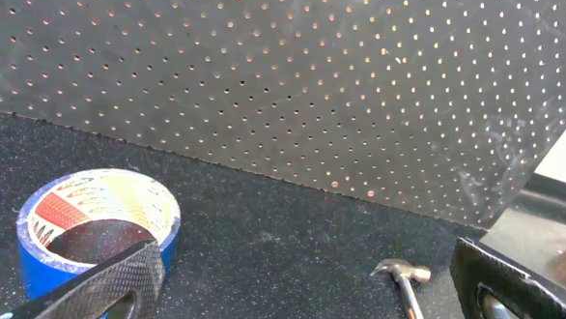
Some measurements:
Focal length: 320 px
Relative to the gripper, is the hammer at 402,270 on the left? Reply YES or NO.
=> NO.
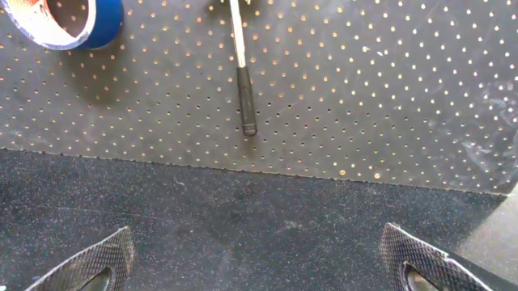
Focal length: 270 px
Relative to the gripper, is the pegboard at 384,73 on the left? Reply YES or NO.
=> NO.
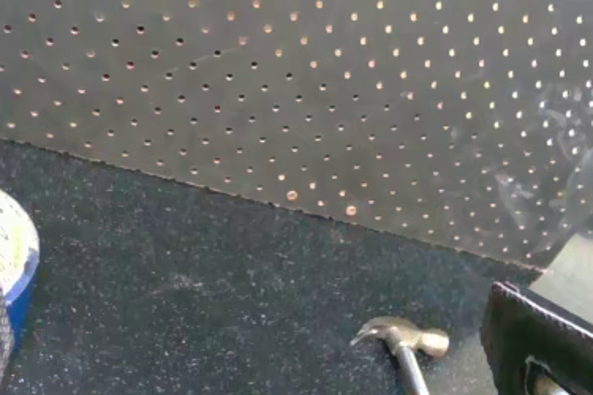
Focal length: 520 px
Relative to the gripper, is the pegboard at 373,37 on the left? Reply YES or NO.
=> NO.
